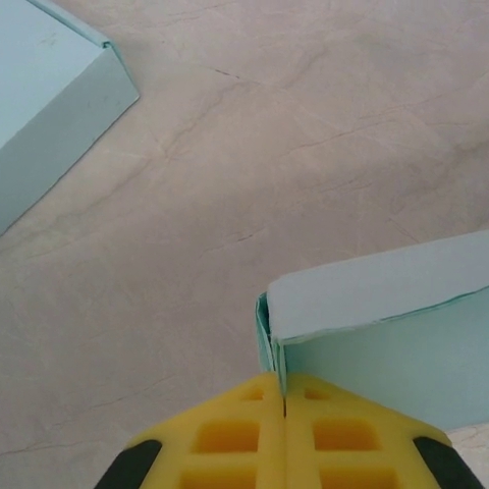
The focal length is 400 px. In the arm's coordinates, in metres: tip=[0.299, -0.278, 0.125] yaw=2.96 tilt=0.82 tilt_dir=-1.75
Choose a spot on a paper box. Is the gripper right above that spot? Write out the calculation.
Paper box: at (47, 84)
Going straight down, the gripper lands at: (284, 397)
Gap right in the image ≈ -0.124 m
Gap up in the image ≈ 0.153 m
Image right, in the arm's axes = (cos(yaw), sin(yaw)) = (cos(2.96), sin(2.96)) = (-0.984, 0.181)
Image up, in the arm's axes = (-sin(yaw), cos(yaw)) = (-0.181, -0.984)
Move = gap right * image right + gap up * image up = -0.124 * (-0.984, 0.181) + 0.153 * (-0.181, -0.984) = (0.094, -0.173) m
Target = tip + move = (0.299, -0.278) + (0.094, -0.173) = (0.393, -0.451) m
Distance to move = sqrt(0.094^2 + (-0.173)^2) = 0.197 m
Lined up (within 0.02 m)? 0.197 >= 0.02, so no
